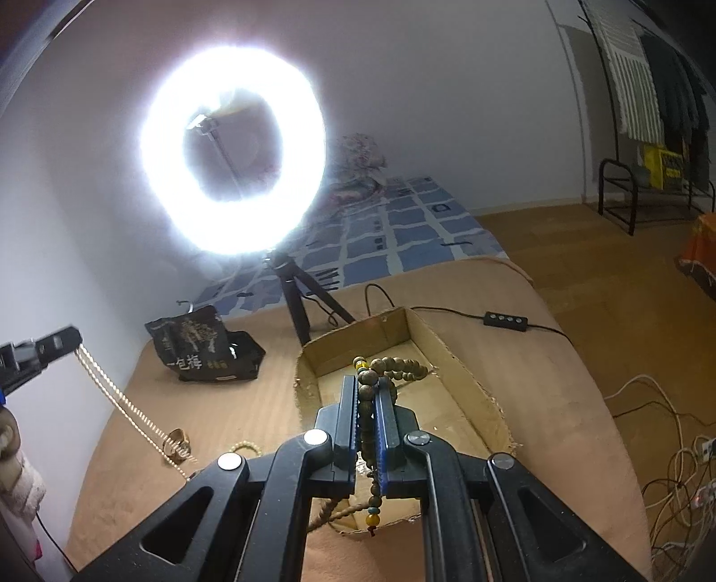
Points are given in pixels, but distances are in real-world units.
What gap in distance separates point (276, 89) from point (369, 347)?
1.167 ft

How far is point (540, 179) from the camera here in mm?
1336

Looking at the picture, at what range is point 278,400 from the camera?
1.282 ft

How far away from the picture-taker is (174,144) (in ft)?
0.85

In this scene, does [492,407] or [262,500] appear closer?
[262,500]

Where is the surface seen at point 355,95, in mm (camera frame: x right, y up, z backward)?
(-28, 1142, -1132)

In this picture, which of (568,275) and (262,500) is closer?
(262,500)

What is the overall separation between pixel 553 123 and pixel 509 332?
1708 mm

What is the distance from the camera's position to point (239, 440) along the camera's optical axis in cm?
34.3

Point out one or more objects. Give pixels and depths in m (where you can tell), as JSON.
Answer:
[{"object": "brown wooden bead string", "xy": [402, 370]}, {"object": "pale necklace", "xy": [116, 403]}, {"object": "pale bead bracelet", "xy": [243, 446]}, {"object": "open cardboard box", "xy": [449, 379], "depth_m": 0.308}]

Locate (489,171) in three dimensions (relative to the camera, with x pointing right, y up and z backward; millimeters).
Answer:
(773, 831, -1361)

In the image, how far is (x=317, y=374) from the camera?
1.299 ft

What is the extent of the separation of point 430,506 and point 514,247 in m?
1.37

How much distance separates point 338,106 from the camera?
1170 millimetres

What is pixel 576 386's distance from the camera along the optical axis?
0.840 feet

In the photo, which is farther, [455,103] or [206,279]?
[455,103]

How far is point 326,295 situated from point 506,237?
47.80 inches

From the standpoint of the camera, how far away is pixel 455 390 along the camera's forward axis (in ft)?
0.97
